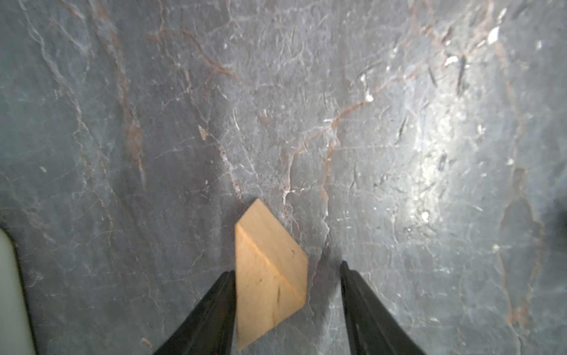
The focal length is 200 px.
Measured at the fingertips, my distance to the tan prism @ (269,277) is 2.3 centimeters.
